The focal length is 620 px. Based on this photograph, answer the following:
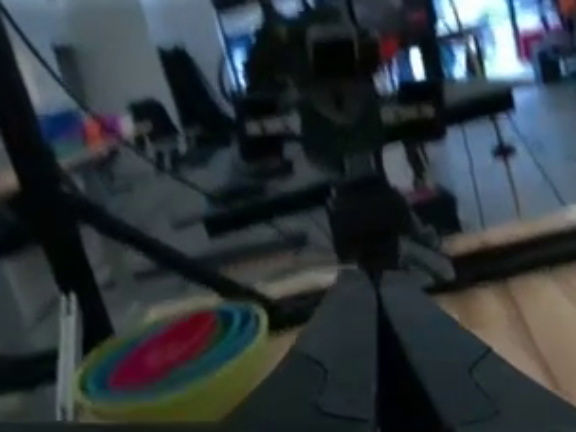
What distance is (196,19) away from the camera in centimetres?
427.0

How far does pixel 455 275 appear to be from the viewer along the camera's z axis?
0.731m

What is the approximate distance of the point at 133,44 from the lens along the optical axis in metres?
4.155

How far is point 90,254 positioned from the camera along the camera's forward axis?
675mm

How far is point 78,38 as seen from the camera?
4051mm

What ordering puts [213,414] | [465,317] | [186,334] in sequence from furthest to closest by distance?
[465,317] → [186,334] → [213,414]

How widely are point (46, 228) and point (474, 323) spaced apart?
0.455 metres

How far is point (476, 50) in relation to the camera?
4.587 meters

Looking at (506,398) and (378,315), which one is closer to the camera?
(506,398)

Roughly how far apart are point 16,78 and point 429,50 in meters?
0.752

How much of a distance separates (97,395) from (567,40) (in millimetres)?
4821

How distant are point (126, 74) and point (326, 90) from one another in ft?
12.677

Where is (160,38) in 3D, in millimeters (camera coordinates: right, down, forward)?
(-868, -1211, 4200)

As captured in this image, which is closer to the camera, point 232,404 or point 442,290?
point 232,404

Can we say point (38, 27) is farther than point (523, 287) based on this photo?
Yes

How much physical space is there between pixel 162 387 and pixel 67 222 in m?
0.219

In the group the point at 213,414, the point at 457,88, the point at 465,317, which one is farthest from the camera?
the point at 457,88

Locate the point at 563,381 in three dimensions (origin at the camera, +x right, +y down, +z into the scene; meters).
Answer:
(0.231, 0.138, 0.513)

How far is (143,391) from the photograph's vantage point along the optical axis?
53.0cm

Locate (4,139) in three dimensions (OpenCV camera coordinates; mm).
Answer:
(-276, -76, 609)

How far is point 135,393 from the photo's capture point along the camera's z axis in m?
0.529

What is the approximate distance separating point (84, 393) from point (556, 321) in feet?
1.477

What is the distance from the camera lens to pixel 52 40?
3940mm
